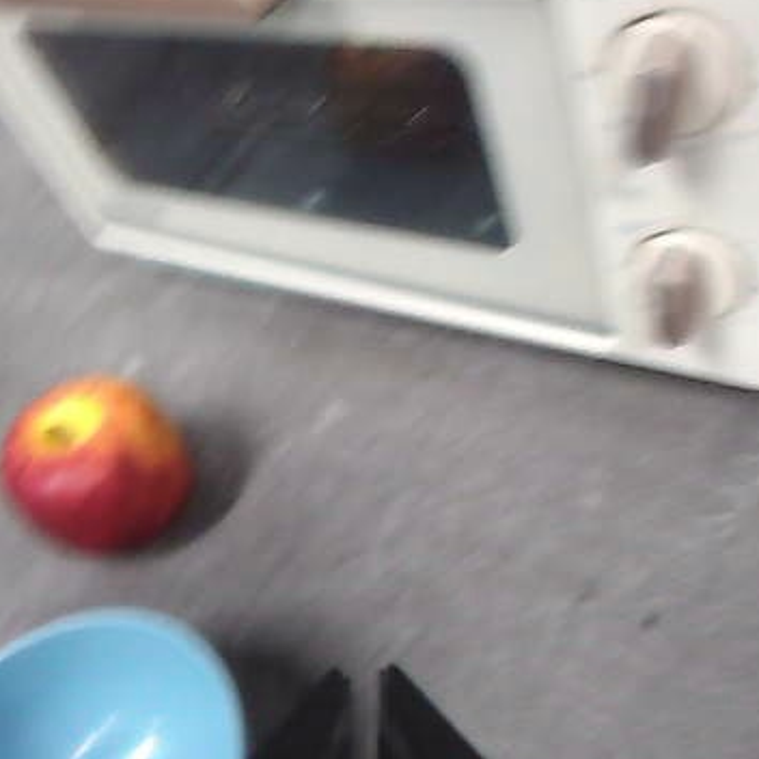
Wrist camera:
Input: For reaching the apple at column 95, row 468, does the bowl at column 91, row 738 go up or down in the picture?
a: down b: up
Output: b
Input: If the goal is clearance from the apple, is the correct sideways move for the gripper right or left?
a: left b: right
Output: b
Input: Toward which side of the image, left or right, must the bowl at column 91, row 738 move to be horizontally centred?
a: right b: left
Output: a
